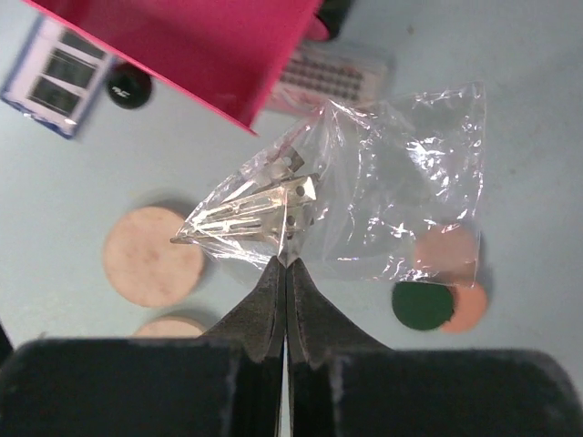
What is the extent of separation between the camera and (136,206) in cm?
35.4

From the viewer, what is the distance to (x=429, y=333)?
357mm

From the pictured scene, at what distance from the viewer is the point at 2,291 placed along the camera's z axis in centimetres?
36.0

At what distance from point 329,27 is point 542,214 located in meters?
0.25

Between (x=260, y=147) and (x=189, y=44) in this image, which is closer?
(x=189, y=44)

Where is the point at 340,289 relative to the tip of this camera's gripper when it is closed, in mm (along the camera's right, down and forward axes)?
(46, 47, 206)

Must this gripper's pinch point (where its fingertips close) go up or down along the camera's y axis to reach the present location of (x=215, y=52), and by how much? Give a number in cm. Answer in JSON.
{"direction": "up", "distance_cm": 13.0}

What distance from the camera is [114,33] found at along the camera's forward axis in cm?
26.9

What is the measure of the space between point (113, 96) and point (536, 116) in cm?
34.3

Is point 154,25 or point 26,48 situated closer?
point 154,25

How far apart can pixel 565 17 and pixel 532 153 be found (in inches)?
4.71

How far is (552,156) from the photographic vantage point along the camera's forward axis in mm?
346

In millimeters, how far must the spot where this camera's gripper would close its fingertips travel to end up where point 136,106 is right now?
173

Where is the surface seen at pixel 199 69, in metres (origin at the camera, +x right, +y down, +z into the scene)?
(-0.062, -0.101, 0.266)

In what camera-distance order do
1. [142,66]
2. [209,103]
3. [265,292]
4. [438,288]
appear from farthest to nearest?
[438,288] → [209,103] → [142,66] → [265,292]

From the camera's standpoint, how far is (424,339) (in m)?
0.36

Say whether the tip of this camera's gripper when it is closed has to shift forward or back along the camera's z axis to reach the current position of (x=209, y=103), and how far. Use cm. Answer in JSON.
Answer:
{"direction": "forward", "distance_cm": 10.5}

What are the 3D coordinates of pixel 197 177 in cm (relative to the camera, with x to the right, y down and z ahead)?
(-8.4, -3.7, 35.1)

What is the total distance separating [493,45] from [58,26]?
38.2 cm

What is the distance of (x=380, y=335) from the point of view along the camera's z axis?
0.36m

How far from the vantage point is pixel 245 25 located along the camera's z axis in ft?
0.87

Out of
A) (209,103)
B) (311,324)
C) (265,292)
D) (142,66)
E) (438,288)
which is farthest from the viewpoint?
(438,288)

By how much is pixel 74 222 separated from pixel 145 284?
8.9cm

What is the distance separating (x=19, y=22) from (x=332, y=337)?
417 millimetres

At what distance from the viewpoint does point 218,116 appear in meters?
0.35

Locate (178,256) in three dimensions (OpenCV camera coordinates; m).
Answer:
(-0.098, 0.033, 0.343)

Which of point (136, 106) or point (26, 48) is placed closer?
point (136, 106)
